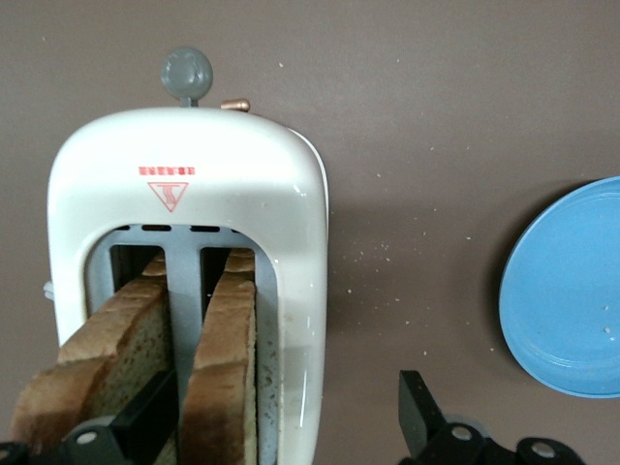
Query: Which way must you shift to be aligned with the blue plate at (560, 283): left or right? Return JSON.
Result: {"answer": "right"}
Query: How far left or right should I steer the arm to line up with the bread slice at (218, 430), in millimeters? Return JSON. Count right as positive.
Result: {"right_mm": -18}
Query: Vertical offset of the blue plate w.r.t. gripper axis, end-effector frame. Answer in millimeters. Return JSON. Positive means up.
Result: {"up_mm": 6}
Query: How far is it, along the gripper's heading, from the fingertips to the blue plate, in millimeters? Return JSON.
Result: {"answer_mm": 167}
